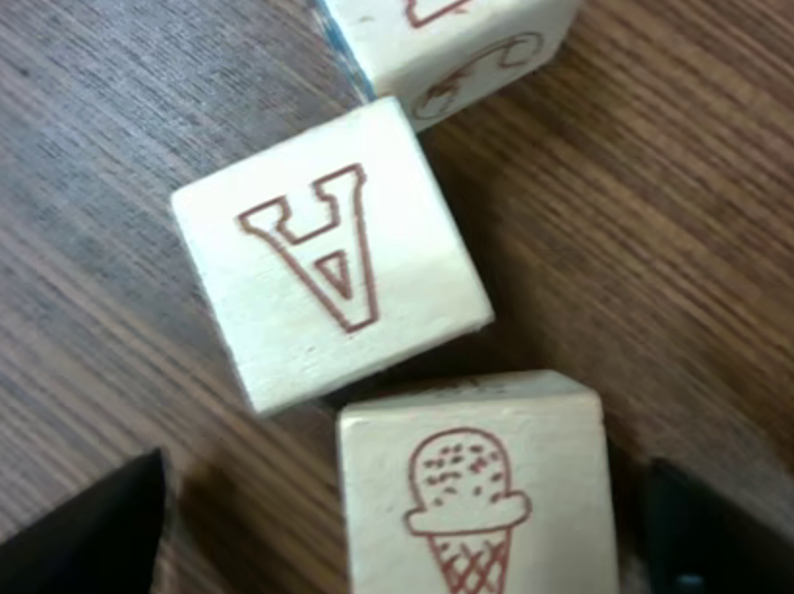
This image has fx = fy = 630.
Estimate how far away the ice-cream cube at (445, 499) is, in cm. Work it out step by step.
Real size ≈ 3.0 cm
Edges: (346, 508), (610, 486)
Size in pixels = √((610 - 346)² + (508 - 486)²) = 265 px
Depth = focal length × real size / size in pixels = 630 × 3.0 / 265 = 7.1 cm
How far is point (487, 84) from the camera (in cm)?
9.6
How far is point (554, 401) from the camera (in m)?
0.072
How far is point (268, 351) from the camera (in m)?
0.073
